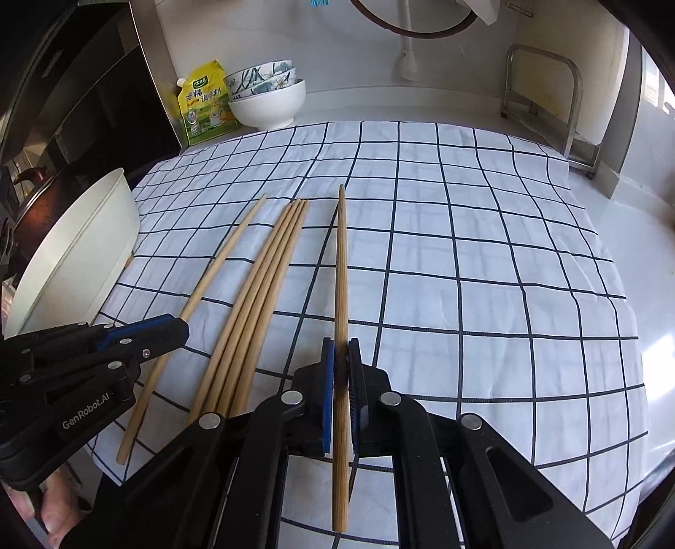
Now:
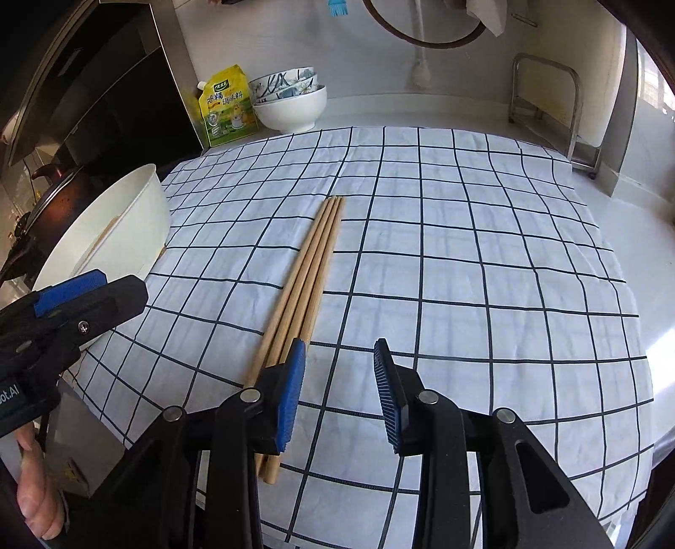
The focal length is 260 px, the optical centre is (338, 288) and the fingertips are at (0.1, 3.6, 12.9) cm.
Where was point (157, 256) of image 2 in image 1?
[123, 265]
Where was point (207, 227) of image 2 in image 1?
[171, 235]
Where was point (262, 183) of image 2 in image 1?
[229, 186]
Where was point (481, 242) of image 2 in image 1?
[460, 253]
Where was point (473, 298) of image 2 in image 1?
[445, 322]
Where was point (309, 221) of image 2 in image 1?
[268, 228]
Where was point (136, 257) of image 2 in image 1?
[104, 265]
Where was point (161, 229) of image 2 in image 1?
[127, 236]
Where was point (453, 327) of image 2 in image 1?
[417, 361]
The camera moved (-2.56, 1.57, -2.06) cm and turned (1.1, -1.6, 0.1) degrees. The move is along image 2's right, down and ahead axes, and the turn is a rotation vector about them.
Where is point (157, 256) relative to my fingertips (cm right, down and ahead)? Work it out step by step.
Match in image 1: (123, 265)
Lens distortion: too large to triangulate
Estimated depth ≈ 23.2 cm
Right of the camera ≈ -19.9 cm
Down from the camera ≈ -3.5 cm
Offset = (right, down, depth) − fingertips = (-19.9, -3.5, 23.2) − (0.1, 3.6, 12.9) = (-20.0, -7.1, 10.3) cm
Between the fingers? no
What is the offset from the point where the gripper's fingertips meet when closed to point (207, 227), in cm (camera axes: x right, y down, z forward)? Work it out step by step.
Match in image 1: (171, 235)
Lens distortion: too large to triangulate
Estimated depth ≈ 26.0 cm
Right of the camera ≈ -14.7 cm
Down from the camera ≈ -6.8 cm
Offset = (right, down, depth) − fingertips = (-14.7, -6.8, 26.0) − (0.1, 3.6, 12.9) = (-14.8, -10.4, 13.1) cm
Between the fingers? no
